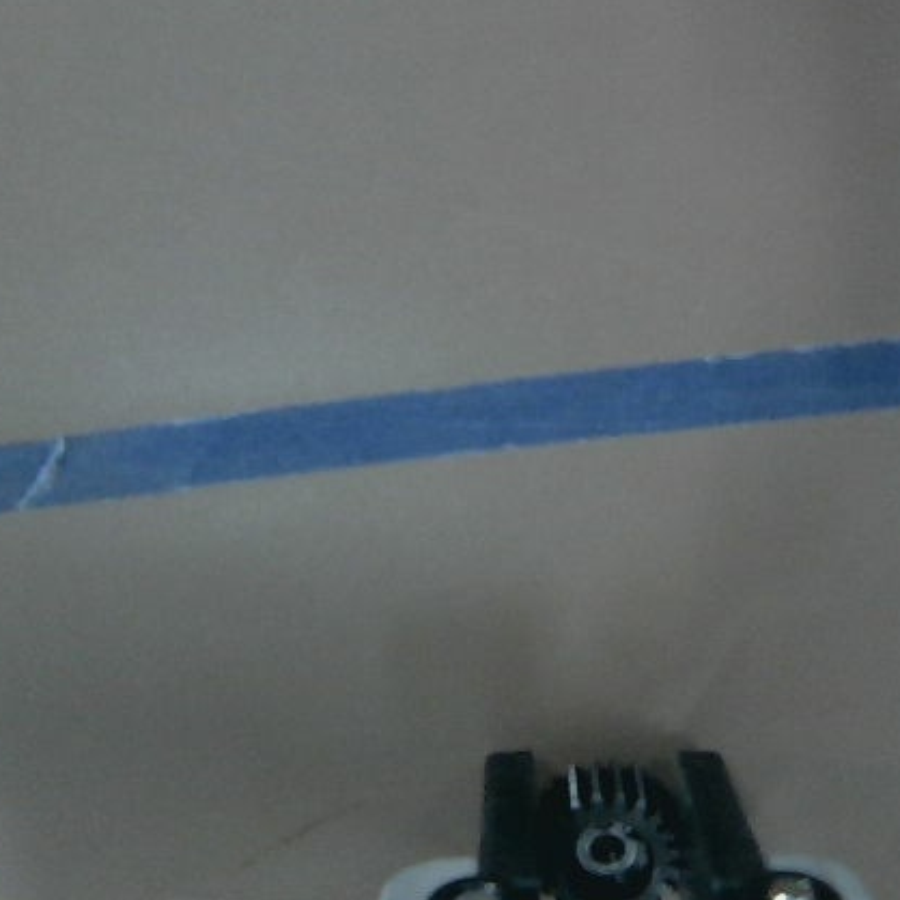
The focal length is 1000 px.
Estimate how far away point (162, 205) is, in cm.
14.0
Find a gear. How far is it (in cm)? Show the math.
Position in the image: (612, 840)
Edges: (546, 846), (676, 842)
Size in pixels = √((676 - 546)² + (846 - 842)²) = 130 px
Actual size ≈ 1.7 cm
Depth = focal length · actual size / size in pixels = 1000 · 1.7 / 130 = 13.1 cm
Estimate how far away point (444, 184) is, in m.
0.139
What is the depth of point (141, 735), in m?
0.155
